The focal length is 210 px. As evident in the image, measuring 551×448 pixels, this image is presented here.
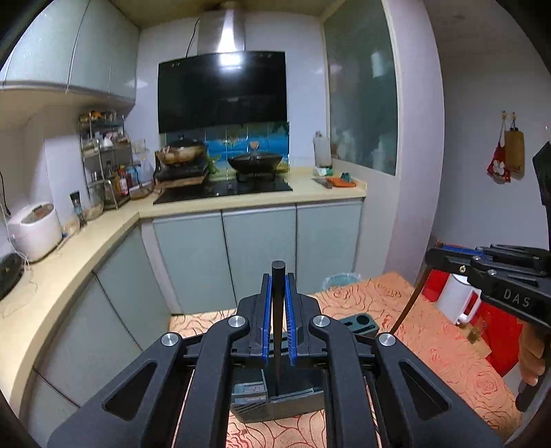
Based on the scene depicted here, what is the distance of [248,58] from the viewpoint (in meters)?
1.03

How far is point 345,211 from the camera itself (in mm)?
1101

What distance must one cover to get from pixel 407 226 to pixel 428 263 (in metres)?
0.90

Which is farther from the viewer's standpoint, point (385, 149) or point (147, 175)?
point (147, 175)

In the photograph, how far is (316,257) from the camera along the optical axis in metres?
1.19

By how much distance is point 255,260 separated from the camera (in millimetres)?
1129

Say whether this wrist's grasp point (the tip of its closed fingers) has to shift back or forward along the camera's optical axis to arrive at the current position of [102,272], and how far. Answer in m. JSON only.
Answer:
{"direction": "forward", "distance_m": 0.433}

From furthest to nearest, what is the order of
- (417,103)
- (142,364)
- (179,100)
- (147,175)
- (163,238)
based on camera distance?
(147,175) → (179,100) → (163,238) → (417,103) → (142,364)

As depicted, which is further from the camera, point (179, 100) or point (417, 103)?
point (179, 100)

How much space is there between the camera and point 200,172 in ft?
3.40

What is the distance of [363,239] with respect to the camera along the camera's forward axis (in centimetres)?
113.7

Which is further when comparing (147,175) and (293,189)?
(147,175)

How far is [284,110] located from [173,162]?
2.522 feet

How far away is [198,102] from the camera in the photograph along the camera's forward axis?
110.9 cm

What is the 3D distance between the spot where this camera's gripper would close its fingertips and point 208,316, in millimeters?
410

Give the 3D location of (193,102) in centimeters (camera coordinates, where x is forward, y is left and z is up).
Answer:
(110.0, 51.6, 80.0)

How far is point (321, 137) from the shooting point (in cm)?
137.3

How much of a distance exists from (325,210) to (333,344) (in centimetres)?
104.9

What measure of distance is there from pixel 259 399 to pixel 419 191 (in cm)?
100.6

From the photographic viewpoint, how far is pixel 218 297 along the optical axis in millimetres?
1195

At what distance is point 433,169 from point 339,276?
0.82m

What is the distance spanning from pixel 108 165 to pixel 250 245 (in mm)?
998

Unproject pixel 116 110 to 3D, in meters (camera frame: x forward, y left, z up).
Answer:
(0.968, 1.073, 0.798)

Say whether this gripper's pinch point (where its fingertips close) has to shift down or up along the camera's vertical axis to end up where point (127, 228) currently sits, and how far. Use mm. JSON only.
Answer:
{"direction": "up", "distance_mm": 34}

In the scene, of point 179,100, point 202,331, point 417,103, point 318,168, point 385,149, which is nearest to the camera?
point 202,331

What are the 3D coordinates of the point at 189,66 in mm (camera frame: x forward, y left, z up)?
(984, 545, 1037)

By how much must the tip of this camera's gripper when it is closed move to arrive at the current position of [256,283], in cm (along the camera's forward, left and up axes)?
(106.6, 10.5, -28.2)
